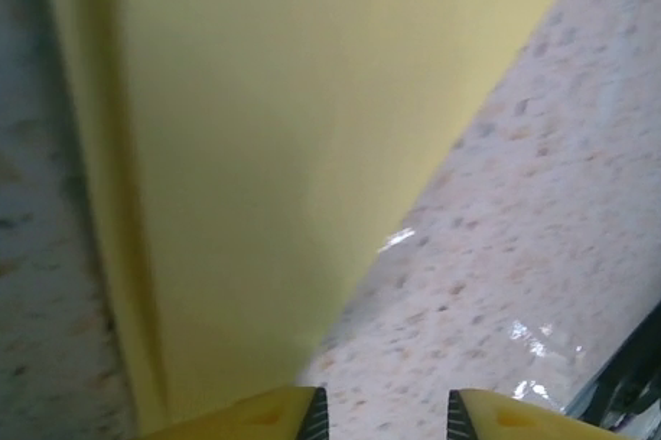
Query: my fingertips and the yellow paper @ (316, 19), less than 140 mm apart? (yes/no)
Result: Yes.
